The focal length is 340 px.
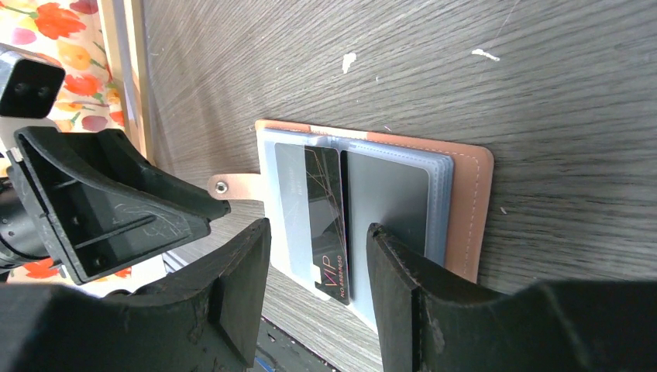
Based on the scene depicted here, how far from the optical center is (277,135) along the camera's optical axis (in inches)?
7.72

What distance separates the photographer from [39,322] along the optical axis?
0.03 m

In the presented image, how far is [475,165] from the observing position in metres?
0.11

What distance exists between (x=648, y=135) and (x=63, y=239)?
26.9 centimetres

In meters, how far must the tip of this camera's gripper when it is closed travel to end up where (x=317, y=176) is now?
0.03

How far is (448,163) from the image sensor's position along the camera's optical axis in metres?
0.12

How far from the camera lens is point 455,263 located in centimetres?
12.6

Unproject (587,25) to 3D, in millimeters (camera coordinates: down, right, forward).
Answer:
(-42, 67, 84)

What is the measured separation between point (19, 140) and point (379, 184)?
8.17 inches

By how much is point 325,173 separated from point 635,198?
0.371 ft

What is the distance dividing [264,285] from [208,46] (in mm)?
221

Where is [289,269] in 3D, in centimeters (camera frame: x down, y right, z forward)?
(5.2, -2.3, 21.8)

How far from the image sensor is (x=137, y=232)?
216 millimetres

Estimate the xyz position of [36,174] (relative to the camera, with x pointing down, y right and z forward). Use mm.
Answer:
(-9, -170, 195)

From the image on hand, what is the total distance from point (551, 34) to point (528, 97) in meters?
0.02

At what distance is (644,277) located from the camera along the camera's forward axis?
88 mm

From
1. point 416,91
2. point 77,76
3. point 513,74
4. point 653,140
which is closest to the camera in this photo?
point 653,140

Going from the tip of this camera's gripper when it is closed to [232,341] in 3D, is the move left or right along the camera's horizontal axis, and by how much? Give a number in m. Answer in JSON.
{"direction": "left", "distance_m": 0.021}

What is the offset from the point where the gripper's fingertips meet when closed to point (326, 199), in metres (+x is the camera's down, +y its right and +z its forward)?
(-0.013, 0.004, 0.020)

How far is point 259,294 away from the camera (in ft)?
0.41

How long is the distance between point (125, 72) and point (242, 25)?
0.28 meters

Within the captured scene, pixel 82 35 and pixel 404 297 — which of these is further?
pixel 82 35

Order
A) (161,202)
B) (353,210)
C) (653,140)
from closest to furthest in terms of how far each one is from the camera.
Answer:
(653,140) < (353,210) < (161,202)

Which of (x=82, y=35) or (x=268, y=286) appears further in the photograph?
(x=82, y=35)

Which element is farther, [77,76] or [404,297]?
[77,76]

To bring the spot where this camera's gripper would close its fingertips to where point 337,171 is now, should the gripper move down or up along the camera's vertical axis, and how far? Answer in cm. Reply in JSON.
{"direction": "up", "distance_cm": 2.7}

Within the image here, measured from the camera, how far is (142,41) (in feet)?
1.35
